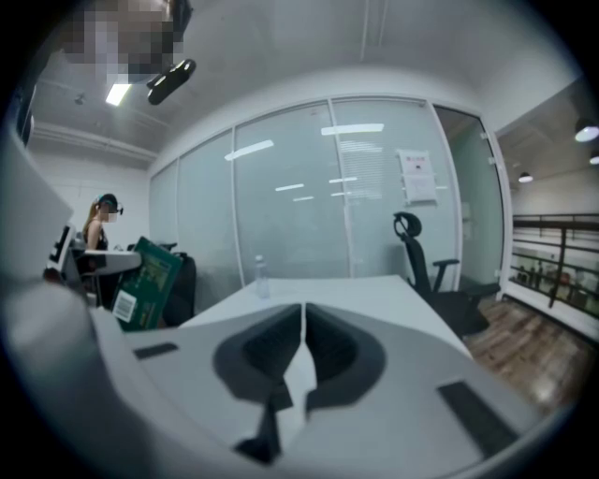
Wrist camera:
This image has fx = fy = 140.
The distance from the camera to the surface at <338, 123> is 1079 mm.
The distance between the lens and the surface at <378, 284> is 714 mm.
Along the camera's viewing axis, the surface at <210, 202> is 1436 mm out.
